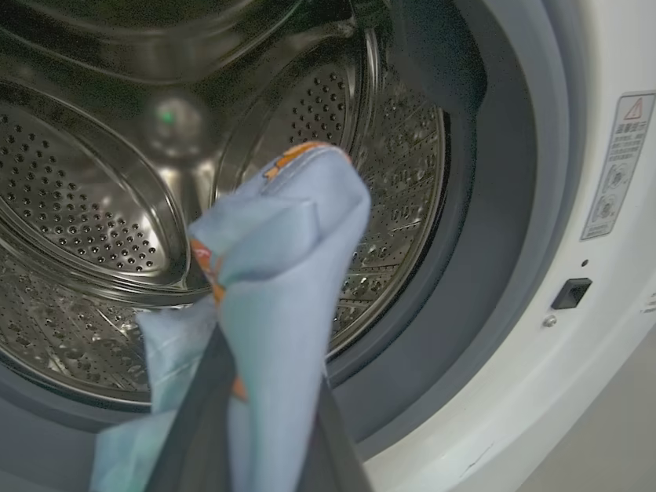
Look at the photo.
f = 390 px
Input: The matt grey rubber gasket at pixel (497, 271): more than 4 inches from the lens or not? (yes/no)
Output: Yes.
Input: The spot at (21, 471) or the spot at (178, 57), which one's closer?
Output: The spot at (21, 471).
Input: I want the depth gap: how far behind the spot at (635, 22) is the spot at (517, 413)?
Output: 5.6 inches.
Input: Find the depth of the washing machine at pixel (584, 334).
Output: 10.7 inches.
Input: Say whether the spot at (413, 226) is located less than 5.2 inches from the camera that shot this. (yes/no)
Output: No.
